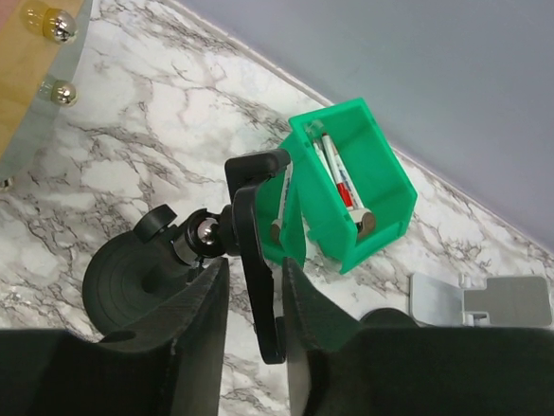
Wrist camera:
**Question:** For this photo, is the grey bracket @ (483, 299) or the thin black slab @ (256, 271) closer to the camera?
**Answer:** the thin black slab

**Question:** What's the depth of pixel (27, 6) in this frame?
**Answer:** 24.7 cm

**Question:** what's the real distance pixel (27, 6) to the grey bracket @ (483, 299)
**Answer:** 54.1 cm

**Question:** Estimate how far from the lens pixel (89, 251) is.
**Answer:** 34.3 cm

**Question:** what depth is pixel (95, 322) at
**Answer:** 31.6 cm

